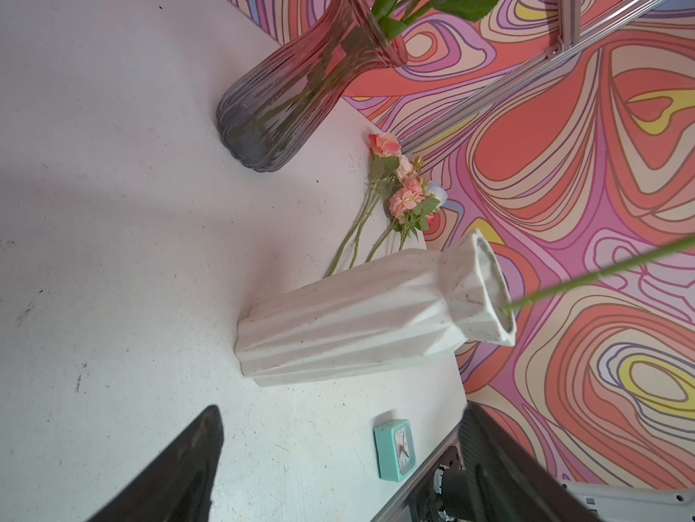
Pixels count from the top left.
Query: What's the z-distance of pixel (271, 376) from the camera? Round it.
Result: around 0.27 meters
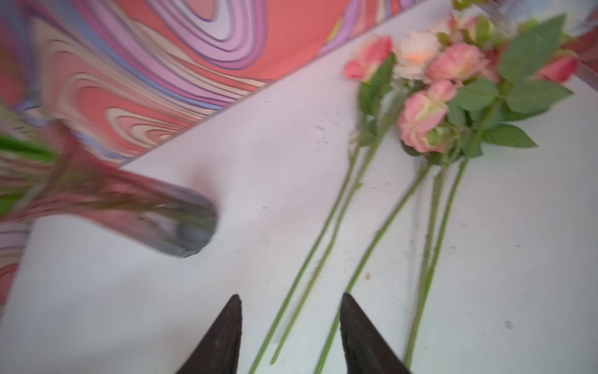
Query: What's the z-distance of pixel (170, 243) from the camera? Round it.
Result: around 0.30 meters
